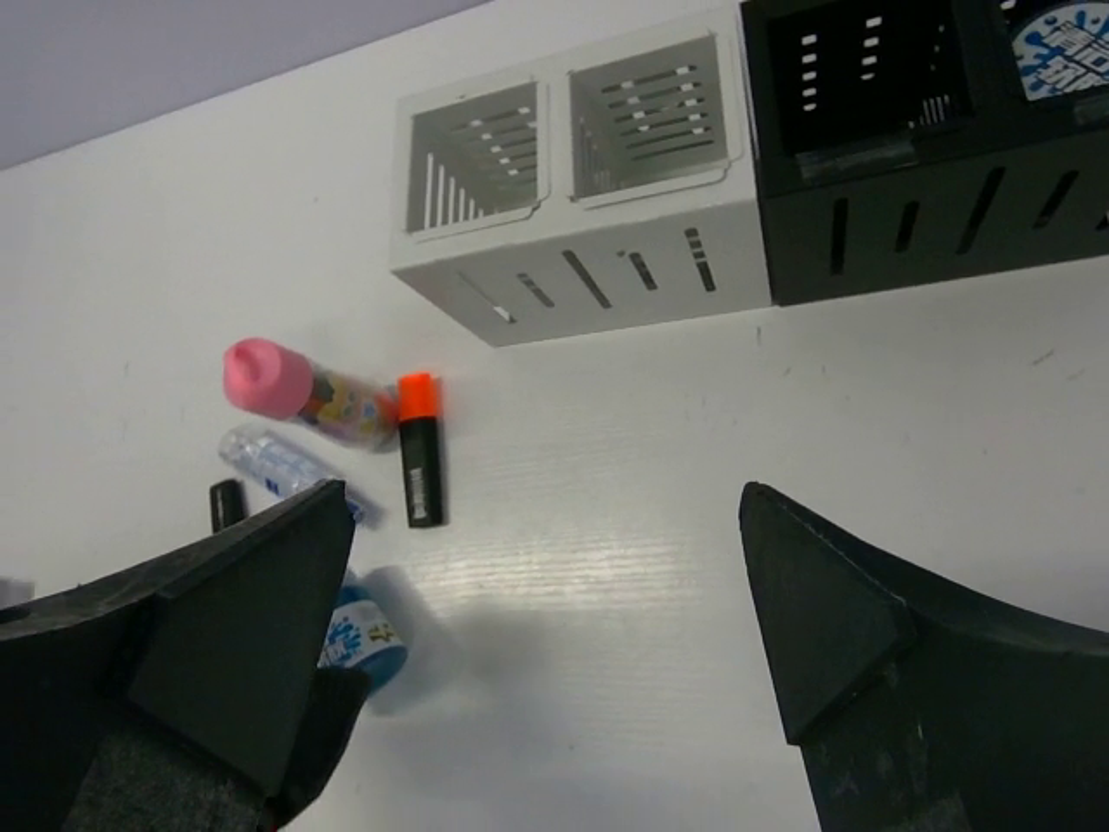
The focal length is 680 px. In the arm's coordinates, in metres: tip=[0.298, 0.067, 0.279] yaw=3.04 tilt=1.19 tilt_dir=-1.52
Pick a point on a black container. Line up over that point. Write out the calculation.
Black container: at (910, 165)
Spot straight below the gripper: (725, 570)
Offset right in the picture ~ 0.104 m
Offset up in the picture ~ 0.151 m
Picture right, in the arm's axes = (cos(yaw), sin(yaw)) = (cos(3.04), sin(3.04)) = (-0.995, 0.101)
Picture up, in the arm's axes = (-sin(yaw), cos(yaw)) = (-0.101, -0.995)
Move = offset right * picture right + offset up * picture up = 0.104 * (-0.995, 0.101) + 0.151 * (-0.101, -0.995) = (-0.119, -0.140) m
Goal = tip + move = (0.298, 0.067) + (-0.119, -0.140) = (0.179, -0.073) m
Distance to move = sqrt((-0.119)**2 + (-0.140)**2) = 0.184 m
Already lined up (within 0.02 m)? 0.184 >= 0.02, so no
